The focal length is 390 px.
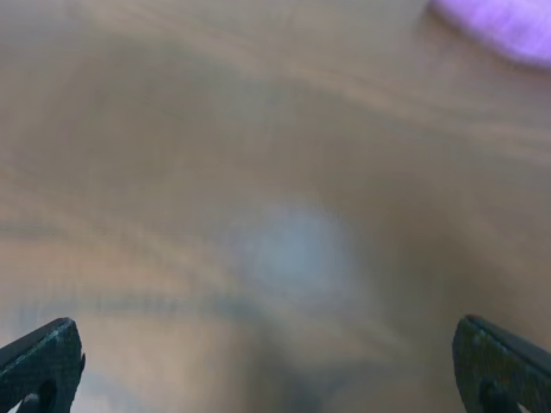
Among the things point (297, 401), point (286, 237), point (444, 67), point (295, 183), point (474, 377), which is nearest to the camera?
point (474, 377)

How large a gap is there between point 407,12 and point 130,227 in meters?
0.329

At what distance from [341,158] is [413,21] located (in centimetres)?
19.5

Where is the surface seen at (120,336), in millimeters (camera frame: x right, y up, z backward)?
(-75, -63, -182)

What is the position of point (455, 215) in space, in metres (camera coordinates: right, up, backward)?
(0.114, -0.006, -0.248)

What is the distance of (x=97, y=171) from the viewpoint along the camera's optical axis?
23.1 cm

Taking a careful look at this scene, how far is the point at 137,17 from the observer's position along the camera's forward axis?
31.8cm

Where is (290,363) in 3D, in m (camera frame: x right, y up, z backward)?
(0.007, -0.076, -0.186)

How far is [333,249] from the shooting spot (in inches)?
8.78

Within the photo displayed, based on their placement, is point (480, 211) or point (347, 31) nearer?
point (480, 211)

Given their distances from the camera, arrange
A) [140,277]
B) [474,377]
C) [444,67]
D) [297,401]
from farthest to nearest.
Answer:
[444,67] > [140,277] > [297,401] > [474,377]

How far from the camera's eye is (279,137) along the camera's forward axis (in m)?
0.265

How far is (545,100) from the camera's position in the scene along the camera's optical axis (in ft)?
1.065

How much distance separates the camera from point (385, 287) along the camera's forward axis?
214mm

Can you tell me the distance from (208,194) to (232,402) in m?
0.115

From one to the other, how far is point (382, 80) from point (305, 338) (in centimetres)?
21.8

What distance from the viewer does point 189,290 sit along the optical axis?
0.199 meters

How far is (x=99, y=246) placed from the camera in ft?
0.675

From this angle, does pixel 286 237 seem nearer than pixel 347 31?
Yes

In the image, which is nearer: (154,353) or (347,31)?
(154,353)

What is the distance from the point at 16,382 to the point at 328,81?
28.2 centimetres

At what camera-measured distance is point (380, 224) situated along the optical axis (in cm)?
23.6

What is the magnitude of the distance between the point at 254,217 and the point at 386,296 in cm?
8.5
